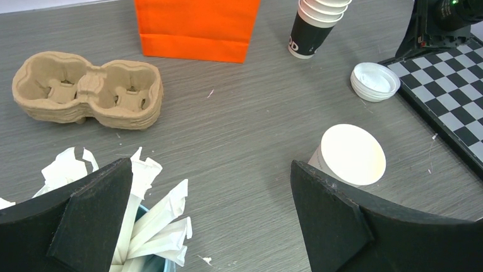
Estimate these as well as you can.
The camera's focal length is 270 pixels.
### Distance from the jaw tips to the brown pulp cup carrier along the approach axis?
259 millimeters

### Check whether the bag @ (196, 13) sits less than 200 millimeters away from the jaw tips.
no

### Left or right of the claw is the brown pulp cup carrier?
left

